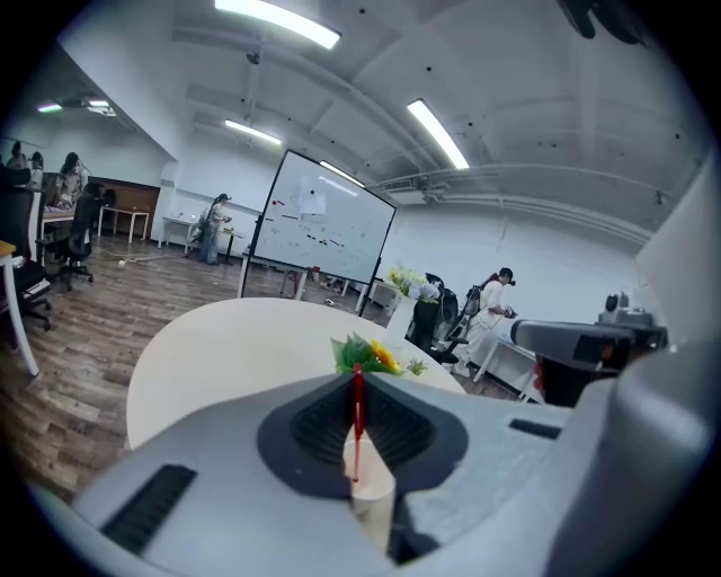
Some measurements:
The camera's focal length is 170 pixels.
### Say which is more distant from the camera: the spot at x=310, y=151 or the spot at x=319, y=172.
spot at x=310, y=151

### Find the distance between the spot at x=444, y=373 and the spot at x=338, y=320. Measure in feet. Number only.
1.8

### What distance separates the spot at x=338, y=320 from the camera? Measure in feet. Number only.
2.7

